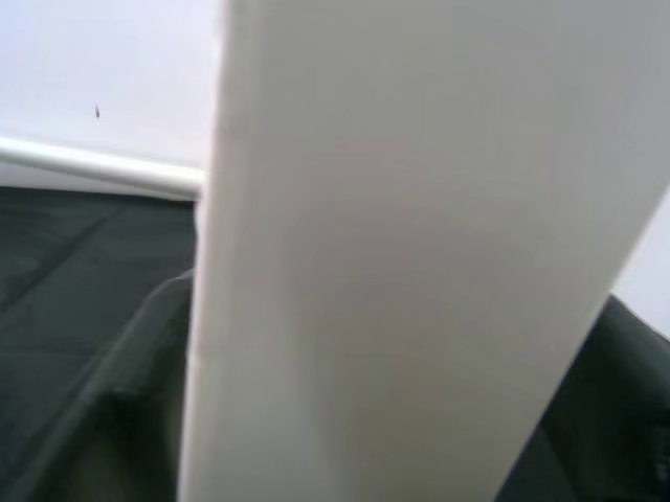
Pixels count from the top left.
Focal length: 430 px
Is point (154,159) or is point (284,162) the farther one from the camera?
point (154,159)
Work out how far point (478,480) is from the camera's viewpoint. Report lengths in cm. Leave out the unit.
6.8
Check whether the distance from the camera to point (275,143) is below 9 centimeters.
yes
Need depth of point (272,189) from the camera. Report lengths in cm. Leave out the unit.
5.5
